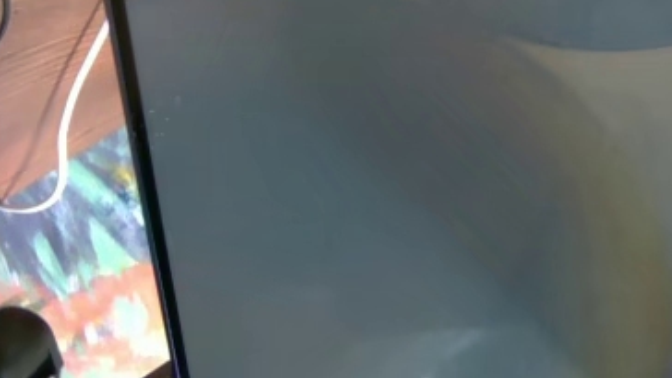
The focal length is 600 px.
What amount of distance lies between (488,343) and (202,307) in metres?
0.038

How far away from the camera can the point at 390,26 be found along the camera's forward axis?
6.5 cm

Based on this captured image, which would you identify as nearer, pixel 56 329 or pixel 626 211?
pixel 626 211

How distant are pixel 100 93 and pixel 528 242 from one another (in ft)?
2.598

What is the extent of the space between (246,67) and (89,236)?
48.64 inches

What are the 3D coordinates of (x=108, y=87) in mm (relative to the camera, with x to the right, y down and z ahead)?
(-283, -128, 801)

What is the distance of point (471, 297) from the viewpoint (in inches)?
2.99

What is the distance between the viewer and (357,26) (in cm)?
6.5

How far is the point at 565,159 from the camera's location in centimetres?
6.7

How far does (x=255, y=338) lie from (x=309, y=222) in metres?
0.019

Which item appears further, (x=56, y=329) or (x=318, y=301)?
(x=56, y=329)

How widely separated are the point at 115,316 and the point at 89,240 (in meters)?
0.181

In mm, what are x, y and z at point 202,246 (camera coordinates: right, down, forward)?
(-16, 7, 79)

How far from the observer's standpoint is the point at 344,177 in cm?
7.2

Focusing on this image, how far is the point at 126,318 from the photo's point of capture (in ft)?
4.252

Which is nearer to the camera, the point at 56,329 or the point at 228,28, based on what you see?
the point at 228,28

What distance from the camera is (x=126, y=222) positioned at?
3.890 ft

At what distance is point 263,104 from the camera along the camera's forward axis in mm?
70

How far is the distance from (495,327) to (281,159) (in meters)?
0.035

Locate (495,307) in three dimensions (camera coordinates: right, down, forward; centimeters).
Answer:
(2.1, 1.5, 7.6)

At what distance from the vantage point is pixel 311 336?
0.081 m
